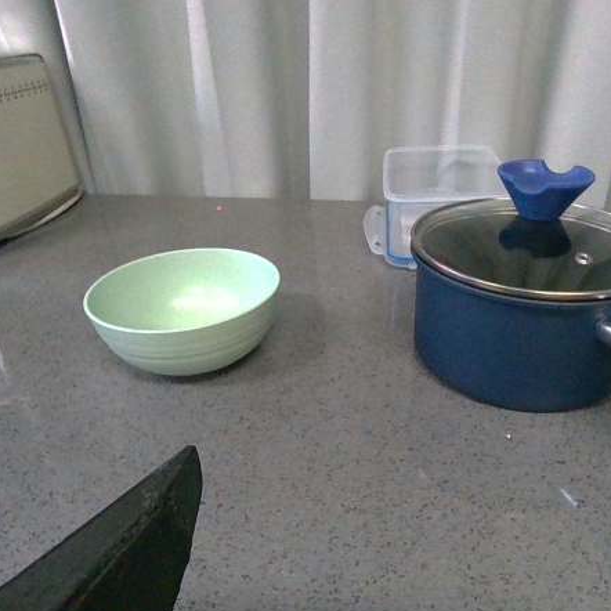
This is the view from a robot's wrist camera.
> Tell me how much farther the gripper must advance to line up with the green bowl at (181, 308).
310 millimetres.
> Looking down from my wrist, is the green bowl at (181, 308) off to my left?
Yes
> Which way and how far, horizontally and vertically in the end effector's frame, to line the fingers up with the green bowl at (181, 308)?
Left 159 millimetres; down 127 millimetres.
